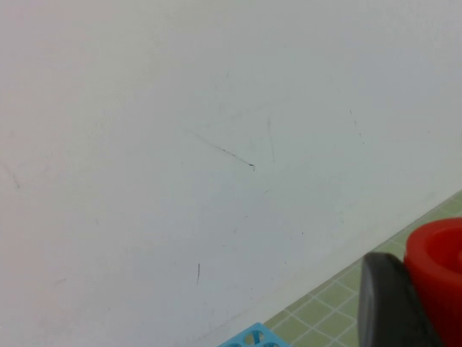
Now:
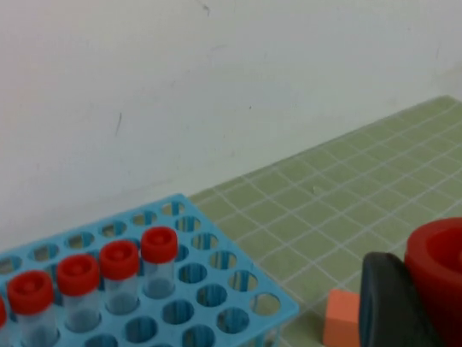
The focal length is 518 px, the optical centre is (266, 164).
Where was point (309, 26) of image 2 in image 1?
[338, 155]
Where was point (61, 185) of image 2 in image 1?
[160, 334]
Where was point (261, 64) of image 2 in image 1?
[305, 196]
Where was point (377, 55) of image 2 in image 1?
[405, 161]
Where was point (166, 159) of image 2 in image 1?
[241, 293]
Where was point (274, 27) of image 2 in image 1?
[309, 164]
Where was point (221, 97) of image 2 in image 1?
[277, 230]
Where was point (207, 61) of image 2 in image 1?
[259, 205]
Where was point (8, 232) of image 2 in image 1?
out of view
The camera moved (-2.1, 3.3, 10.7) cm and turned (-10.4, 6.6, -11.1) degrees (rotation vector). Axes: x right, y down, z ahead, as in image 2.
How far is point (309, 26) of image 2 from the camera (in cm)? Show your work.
Same point in image 1: (338, 155)
Lens distortion: small
With the camera's turn undone = (338, 155) rotated by (10.4, -6.6, 11.1) degrees = (288, 69)
Shift in y = 69 - 26 = 43 px
Pixels from centre = 69 - 164 = -95 px
Depth = (focal length * move down - pixels from centre * move ahead) / shift = (518 * 3.3 - (-95) * 10.7) / 43 = (1709.4 - (-1016.5)) / 43 = 2725.9 / 43 = 63.4 cm
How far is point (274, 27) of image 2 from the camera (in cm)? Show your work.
Same point in image 1: (309, 164)
Lens distortion: small
With the camera's turn undone = (309, 164) rotated by (10.4, -6.6, 11.1) degrees = (258, 72)
Shift in y = 72 - 27 = 45 px
Pixels from centre = 72 - 164 = -92 px
Depth = (focal length * move down - pixels from centre * move ahead) / shift = (518 * 3.3 - (-92) * 10.7) / 45 = (1709.4 - (-984.4)) / 45 = 2693.8 / 45 = 59.9 cm
